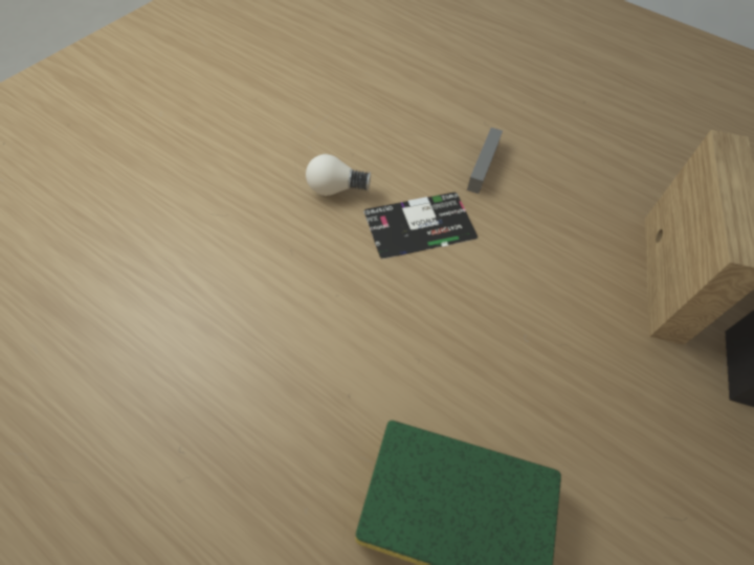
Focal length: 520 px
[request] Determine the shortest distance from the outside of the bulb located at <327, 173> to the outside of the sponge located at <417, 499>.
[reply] Approximately 20.1 cm.
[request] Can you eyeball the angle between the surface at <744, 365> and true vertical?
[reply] Approximately 0 deg.
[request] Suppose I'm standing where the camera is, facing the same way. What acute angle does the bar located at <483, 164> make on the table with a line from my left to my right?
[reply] Approximately 68 deg.
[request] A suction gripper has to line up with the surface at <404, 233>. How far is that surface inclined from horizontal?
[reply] Approximately 0 deg.
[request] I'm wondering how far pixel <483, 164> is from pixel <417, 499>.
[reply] Approximately 28.8 cm.
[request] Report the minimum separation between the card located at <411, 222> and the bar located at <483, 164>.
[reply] Approximately 1.0 cm.
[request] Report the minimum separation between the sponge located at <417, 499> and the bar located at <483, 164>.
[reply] Approximately 22.7 cm.
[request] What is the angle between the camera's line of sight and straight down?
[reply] Approximately 32 deg.
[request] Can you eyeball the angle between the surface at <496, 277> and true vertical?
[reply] Approximately 90 deg.
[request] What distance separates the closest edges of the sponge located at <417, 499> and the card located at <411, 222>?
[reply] Approximately 14.0 cm.
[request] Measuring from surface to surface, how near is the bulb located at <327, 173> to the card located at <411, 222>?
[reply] Approximately 1.4 cm.
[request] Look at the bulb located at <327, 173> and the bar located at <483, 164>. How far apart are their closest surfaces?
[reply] Approximately 8.6 cm.
